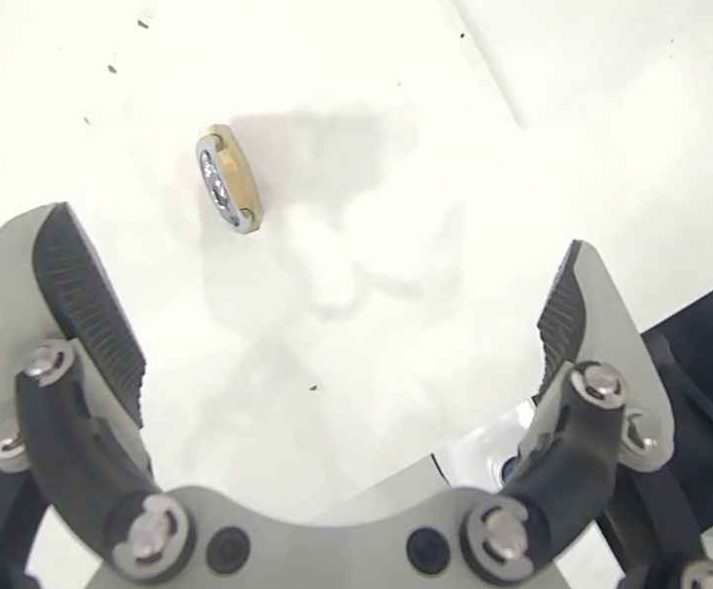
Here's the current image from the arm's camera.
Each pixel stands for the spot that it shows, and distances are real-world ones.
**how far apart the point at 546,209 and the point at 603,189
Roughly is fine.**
The real-world distance between the point at 546,209 and the point at 603,189 is approximately 3cm.

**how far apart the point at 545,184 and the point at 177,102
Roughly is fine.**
The real-world distance between the point at 545,184 and the point at 177,102 is approximately 18cm.

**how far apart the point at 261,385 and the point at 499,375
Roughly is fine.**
The real-world distance between the point at 261,385 and the point at 499,375 is approximately 13cm.

